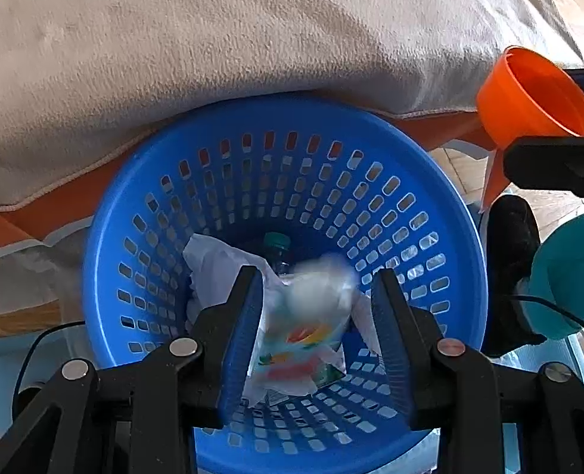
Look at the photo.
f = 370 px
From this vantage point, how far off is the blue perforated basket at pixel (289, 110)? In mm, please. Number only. 238
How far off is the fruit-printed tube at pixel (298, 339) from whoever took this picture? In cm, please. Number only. 31.6
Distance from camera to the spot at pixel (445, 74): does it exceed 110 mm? yes
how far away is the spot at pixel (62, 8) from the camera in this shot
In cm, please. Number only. 16.6
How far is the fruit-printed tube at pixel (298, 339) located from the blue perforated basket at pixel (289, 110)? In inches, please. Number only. 7.6
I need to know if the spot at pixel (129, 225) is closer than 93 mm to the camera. no
